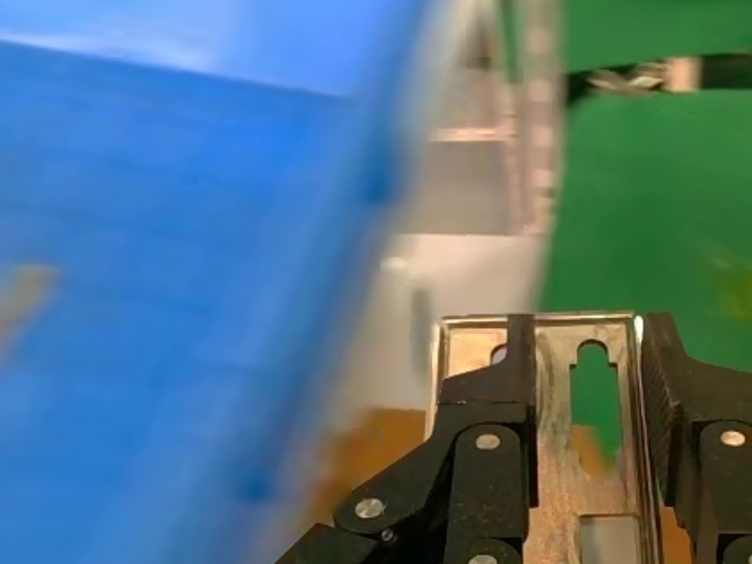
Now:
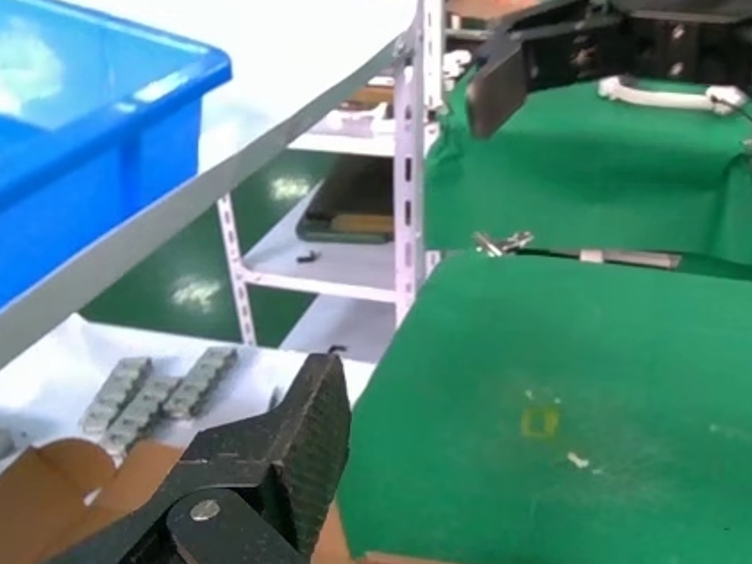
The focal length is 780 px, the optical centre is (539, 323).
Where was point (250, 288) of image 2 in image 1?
hidden
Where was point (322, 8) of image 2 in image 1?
out of view
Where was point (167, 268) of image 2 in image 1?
hidden
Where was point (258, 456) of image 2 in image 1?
on the gripper
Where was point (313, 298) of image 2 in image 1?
hidden
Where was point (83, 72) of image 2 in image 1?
out of view
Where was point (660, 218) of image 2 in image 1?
out of view
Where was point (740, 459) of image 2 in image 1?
out of view
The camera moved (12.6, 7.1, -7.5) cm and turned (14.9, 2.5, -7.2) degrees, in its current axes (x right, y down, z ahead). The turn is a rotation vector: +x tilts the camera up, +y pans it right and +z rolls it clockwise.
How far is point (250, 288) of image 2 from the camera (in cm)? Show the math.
Same point in image 1: hidden, so can't triangulate
Estimated depth ~ 223.0 cm
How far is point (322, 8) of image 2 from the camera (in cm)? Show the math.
Same point in image 1: out of view, so can't triangulate
Estimated depth ~ 62.5 cm
